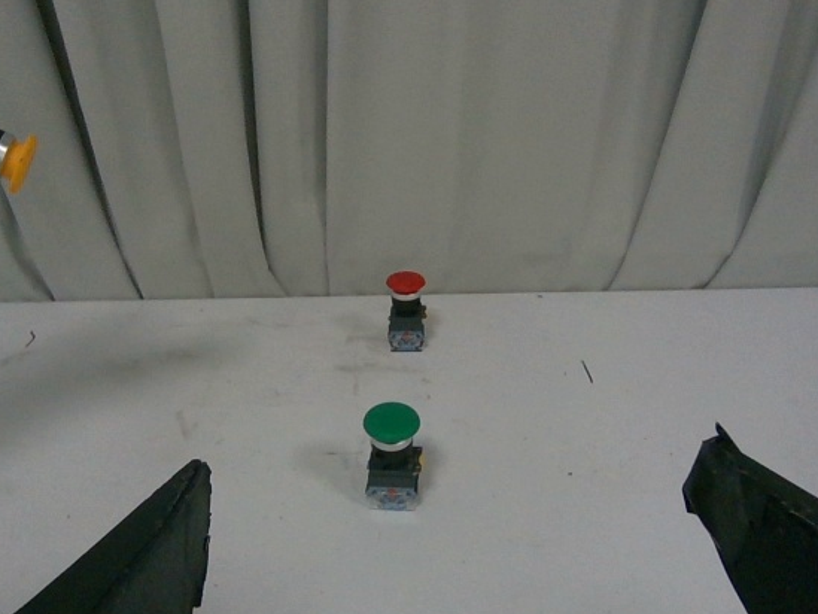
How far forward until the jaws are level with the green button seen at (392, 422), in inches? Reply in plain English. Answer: Along the tool axis, the green button seen at (392, 422) sits beyond the tool tip by 9.8 in.
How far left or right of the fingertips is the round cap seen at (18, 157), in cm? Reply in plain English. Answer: The side offset from the fingertips to the round cap seen at (18, 157) works out to 22.3 cm left.
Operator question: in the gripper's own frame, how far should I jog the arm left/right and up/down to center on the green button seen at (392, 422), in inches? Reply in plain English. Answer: To line the gripper up with the green button seen at (392, 422) in its own frame, it should move 0.1 in left and 7.6 in down.
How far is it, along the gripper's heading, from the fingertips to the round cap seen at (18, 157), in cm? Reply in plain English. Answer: The approach-axis offset between the TCP and the round cap seen at (18, 157) is 27.4 cm.
